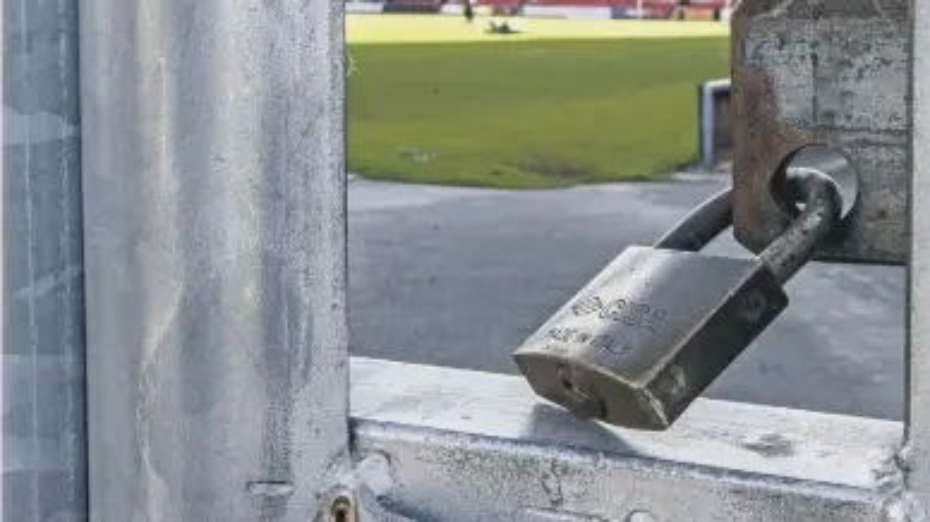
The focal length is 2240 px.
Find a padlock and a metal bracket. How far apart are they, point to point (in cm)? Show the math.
Padlock: at (672, 314), depth ≈ 54.4 cm
Metal bracket: at (823, 106), depth ≈ 55.4 cm
Offset in the image plane ≈ 6.3 cm
Depth offset = 55.4 - 54.4 = 1.0 cm
Total distance = √(offset in the image plane² + depth offset²) = √(6.3² + 1.0²) = 6.4 cm
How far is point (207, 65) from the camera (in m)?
0.531
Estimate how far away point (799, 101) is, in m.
0.556
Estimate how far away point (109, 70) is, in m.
0.539
